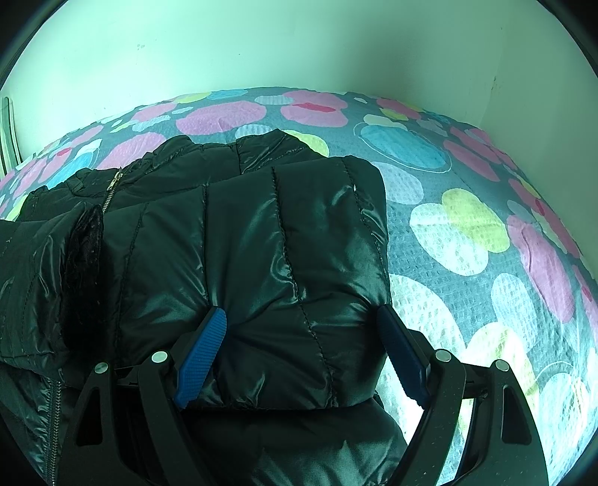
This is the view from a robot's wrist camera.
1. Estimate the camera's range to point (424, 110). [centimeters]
About 50.2 cm.
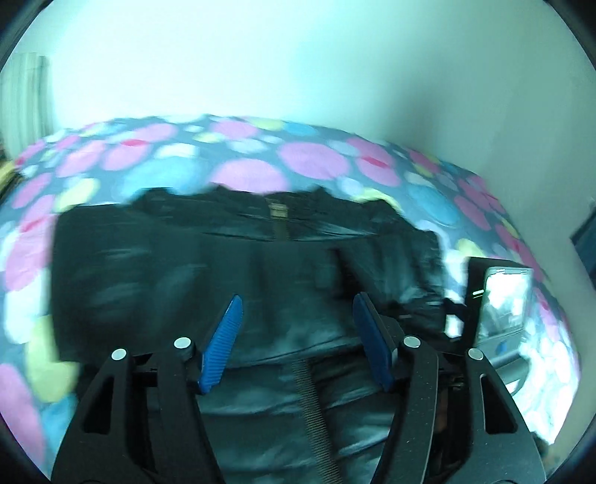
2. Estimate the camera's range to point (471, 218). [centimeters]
About 46.4 cm.
